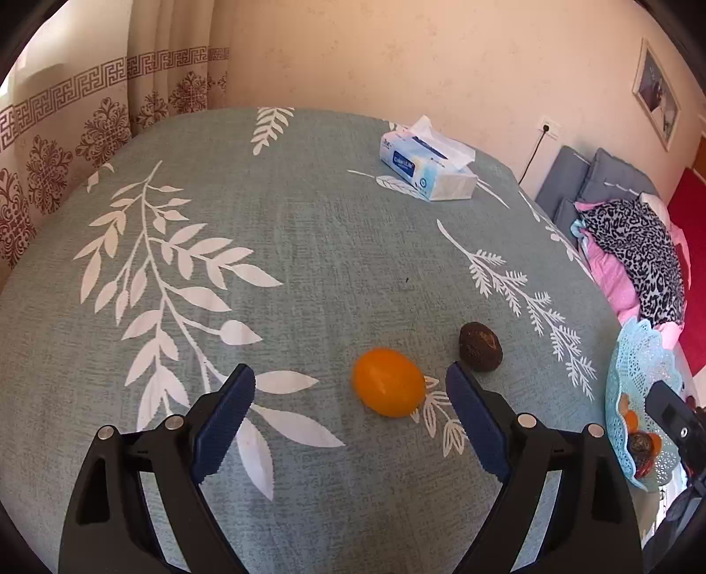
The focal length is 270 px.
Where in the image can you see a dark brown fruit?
(480, 352)

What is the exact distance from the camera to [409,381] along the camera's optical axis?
0.469 ft

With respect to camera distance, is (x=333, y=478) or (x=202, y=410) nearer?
(x=202, y=410)

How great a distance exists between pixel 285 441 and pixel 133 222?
9.61 inches

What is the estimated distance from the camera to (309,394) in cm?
15.6

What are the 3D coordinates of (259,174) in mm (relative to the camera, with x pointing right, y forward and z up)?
(-108, 290, 139)

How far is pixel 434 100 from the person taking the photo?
91.0cm

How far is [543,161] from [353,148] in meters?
1.429

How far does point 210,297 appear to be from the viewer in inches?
7.08

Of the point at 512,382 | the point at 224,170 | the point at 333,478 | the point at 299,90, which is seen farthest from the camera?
the point at 299,90

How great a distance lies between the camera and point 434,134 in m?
0.337

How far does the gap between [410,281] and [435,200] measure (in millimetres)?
162

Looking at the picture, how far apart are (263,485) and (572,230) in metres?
1.692

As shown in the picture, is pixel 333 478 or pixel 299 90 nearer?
pixel 333 478

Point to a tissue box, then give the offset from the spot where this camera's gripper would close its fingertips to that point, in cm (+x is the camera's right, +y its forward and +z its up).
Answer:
[426,164], offset (9.5, 17.6, 19.4)

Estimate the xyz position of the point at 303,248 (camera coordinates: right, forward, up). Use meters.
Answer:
(-0.040, 0.230, 0.037)

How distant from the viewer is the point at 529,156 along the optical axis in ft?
3.660

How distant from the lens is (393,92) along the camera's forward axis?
34.59 inches

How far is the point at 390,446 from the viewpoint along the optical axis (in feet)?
0.472

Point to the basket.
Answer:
[640, 367]

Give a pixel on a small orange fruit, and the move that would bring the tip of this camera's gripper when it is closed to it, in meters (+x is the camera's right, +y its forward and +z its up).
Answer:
(388, 382), offset (0.021, 0.012, -0.015)
